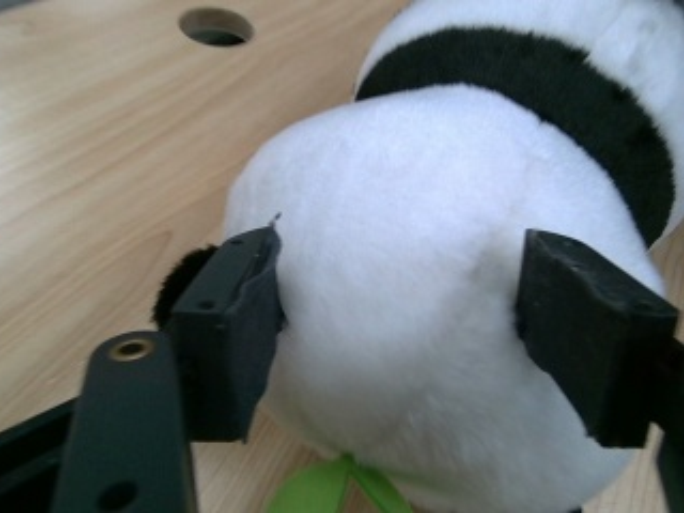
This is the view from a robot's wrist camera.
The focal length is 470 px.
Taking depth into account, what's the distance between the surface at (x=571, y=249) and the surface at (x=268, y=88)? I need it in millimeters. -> Close to 241 millimeters.
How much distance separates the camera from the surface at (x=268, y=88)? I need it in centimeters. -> It's roughly 28.7 centimeters from the lens.
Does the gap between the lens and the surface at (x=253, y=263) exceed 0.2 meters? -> no
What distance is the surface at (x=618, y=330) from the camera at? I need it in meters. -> Around 0.067 meters.
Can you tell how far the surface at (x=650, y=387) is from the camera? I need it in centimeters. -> It's 6.9 centimeters away.
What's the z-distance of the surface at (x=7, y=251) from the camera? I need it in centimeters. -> Roughly 19.0 centimeters.
